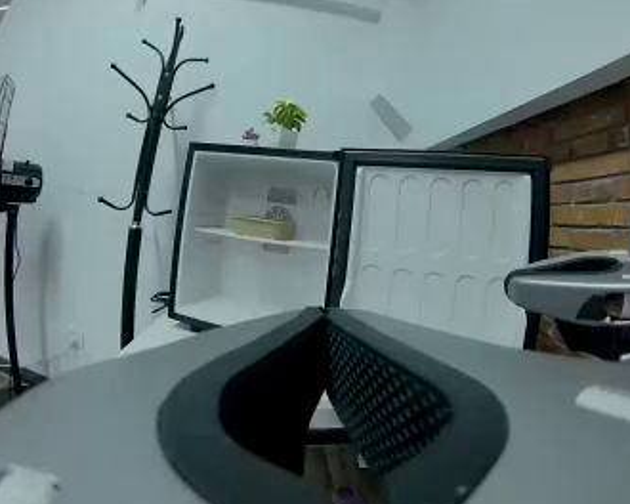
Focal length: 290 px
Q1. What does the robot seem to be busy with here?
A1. It seems to be working at a small open fridge, perhaps to put something in or take something out.

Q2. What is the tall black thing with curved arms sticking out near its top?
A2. A coat rack

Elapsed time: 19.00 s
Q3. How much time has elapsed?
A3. 19.00 seconds

Q4. How much distance separates the camera from the container @ (264, 228)?
A4. About 70.5 centimetres

Q5. ok so the spot at (52, 153) and the spot at (487, 58), which one is further away from the camera in this shot
A5. The spot at (52, 153)

Q6. Checking: how far is the spot at (420, 136) from my camera right now?
A6. About 110.5 centimetres

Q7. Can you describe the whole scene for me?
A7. A small fridge with a dark frame and white interior stands open in a white-walled room, with a yellowish container on its shelf and a green plant on top. A black coat rack stands to the left, and part of a brick wall shows on the right. Grey gripper parts fill the bottom of the view.

Q8. Which one is closer to the lens, the spot at (327, 102) or the spot at (136, 279), in this image?
A8. The spot at (136, 279)

